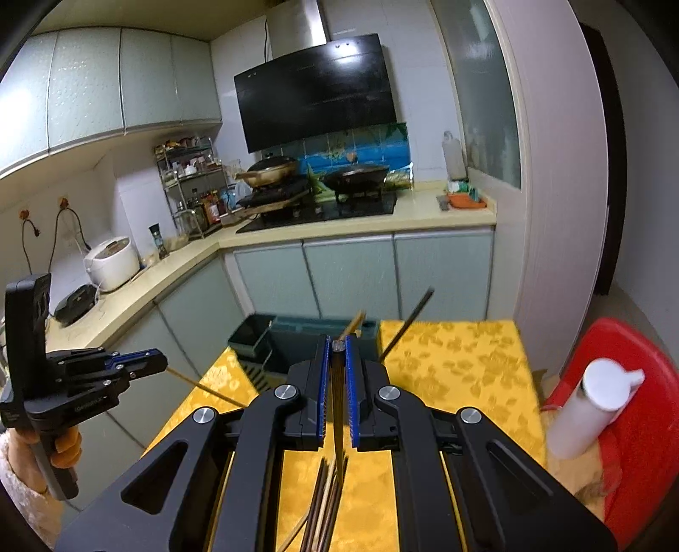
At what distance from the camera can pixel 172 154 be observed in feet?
3.65

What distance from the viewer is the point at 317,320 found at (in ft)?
1.16

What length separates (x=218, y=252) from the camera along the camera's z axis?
116.2 cm

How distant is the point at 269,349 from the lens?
1.180 feet

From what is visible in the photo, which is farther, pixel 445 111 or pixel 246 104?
pixel 246 104

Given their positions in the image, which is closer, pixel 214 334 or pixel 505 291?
pixel 505 291

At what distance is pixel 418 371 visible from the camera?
0.43 m

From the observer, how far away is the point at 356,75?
39.32 inches

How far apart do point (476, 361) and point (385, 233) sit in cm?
62.4

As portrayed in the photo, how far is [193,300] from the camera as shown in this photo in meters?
0.99

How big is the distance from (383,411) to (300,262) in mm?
1041

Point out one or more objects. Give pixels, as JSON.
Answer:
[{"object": "light bamboo chopstick", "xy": [203, 387]}, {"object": "dark chopstick", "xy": [338, 416]}]

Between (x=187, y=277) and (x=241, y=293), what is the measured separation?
13.53 inches

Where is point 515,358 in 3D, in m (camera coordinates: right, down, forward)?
(0.333, 0.149, 0.389)

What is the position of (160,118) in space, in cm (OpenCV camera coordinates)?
(-90.2, -81.4, 91.2)

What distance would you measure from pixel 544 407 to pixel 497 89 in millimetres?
1074

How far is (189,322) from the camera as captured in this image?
0.97 meters

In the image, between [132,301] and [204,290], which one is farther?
[204,290]
